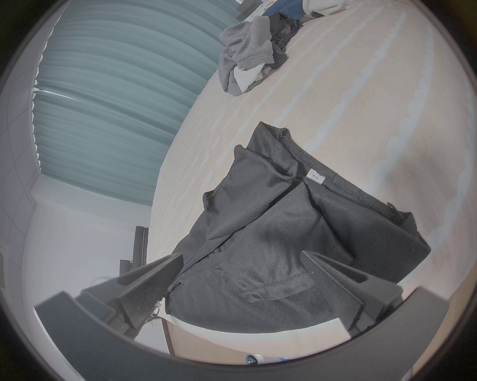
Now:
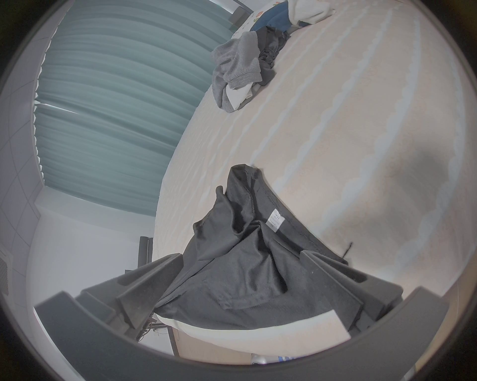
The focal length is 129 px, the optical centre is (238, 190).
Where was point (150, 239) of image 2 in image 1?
[146, 229]
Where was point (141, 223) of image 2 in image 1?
[137, 213]
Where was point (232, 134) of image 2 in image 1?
[239, 115]
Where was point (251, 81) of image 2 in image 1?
[263, 62]
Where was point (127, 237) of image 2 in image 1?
[123, 227]
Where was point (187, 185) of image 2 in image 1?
[187, 171]
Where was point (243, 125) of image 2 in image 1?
[252, 106]
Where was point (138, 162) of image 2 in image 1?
[136, 150]
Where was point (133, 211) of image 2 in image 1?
[129, 200]
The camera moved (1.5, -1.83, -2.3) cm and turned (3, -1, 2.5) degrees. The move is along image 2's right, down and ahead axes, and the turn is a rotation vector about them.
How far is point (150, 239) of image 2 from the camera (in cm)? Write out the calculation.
Match in image 1: (146, 229)
Lens distortion: too large to triangulate
Depth by eye ≈ 207.1 cm
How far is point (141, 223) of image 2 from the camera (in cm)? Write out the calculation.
Match in image 1: (137, 213)
Lens distortion: too large to triangulate
Depth by eye ≈ 209.4 cm
